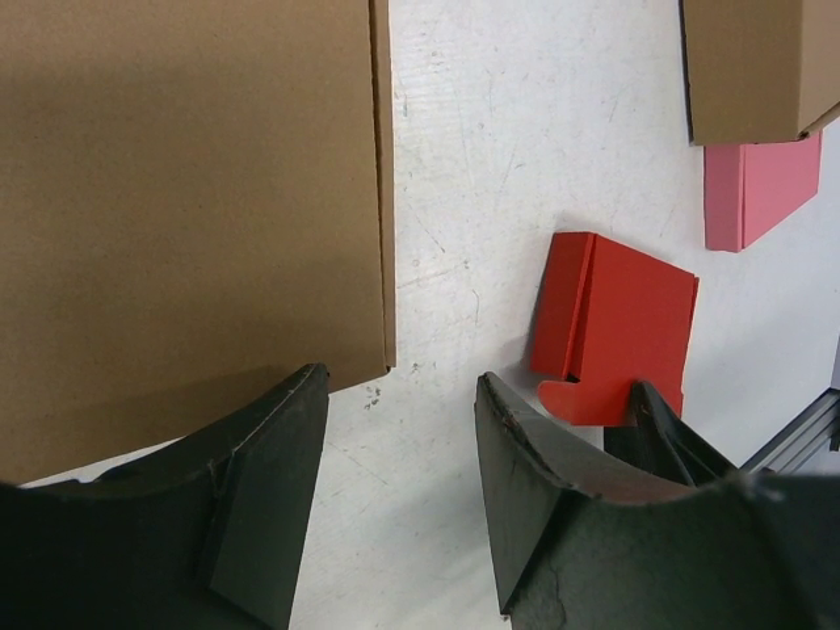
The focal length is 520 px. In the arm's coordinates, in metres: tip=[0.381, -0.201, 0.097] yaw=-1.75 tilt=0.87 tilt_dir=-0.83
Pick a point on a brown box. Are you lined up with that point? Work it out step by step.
Brown box: pixel (197, 151)
Going straight down, the gripper lands at: (364, 361)
Error right in the picture ~ -0.046 m
Error up in the picture ~ 0.062 m
Picture right, in the arm's axes = (cos(yaw), sin(yaw)) = (cos(-1.75), sin(-1.75)) = (-0.178, -0.984)
Picture up, in the arm's axes = (-sin(yaw), cos(yaw)) = (0.984, -0.178)
Move = error right * picture right + error up * picture up = -0.046 * (-0.178, -0.984) + 0.062 * (0.984, -0.178) = (0.069, 0.034) m
Goal = tip + move = (0.381, -0.201) + (0.069, 0.034) = (0.450, -0.167) m
Length of the move = sqrt(0.069**2 + 0.034**2) = 0.077 m
Lined up (within 0.02 m)? 0.077 >= 0.02, so no
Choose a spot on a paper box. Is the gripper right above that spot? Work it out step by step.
Paper box: pixel (617, 307)
Going straight down, the gripper lands at: (364, 361)
Error right in the picture ~ 0.181 m
Error up in the picture ~ -0.009 m (measured in the arm's xy plane; from this camera angle, the point appears above the landing spot)
Picture right, in the arm's axes = (cos(yaw), sin(yaw)) = (cos(-1.75), sin(-1.75)) = (-0.178, -0.984)
Picture up, in the arm's axes = (-sin(yaw), cos(yaw)) = (0.984, -0.178)
Move = error right * picture right + error up * picture up = 0.181 * (-0.178, -0.984) + (-0.009) * (0.984, -0.178) = (-0.041, -0.177) m
Goal = tip + move = (0.381, -0.201) + (-0.041, -0.177) = (0.340, -0.378) m
Length of the move = sqrt((-0.041)**2 + (-0.177)**2) = 0.182 m
Lined up (within 0.02 m)? 0.182 >= 0.02, so no
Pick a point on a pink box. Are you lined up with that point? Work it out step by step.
Pink box: pixel (756, 184)
Going straight down, the gripper lands at: (364, 361)
Error right in the picture ~ 0.336 m
Error up in the picture ~ 0.063 m
Picture right, in the arm's axes = (cos(yaw), sin(yaw)) = (cos(-1.75), sin(-1.75)) = (-0.178, -0.984)
Picture up, in the arm's axes = (-sin(yaw), cos(yaw)) = (0.984, -0.178)
Move = error right * picture right + error up * picture up = 0.336 * (-0.178, -0.984) + 0.063 * (0.984, -0.178) = (0.002, -0.342) m
Goal = tip + move = (0.381, -0.201) + (0.002, -0.342) = (0.383, -0.543) m
Length of the move = sqrt(0.002**2 + (-0.342)**2) = 0.342 m
Lined up (within 0.02 m)? 0.342 >= 0.02, so no
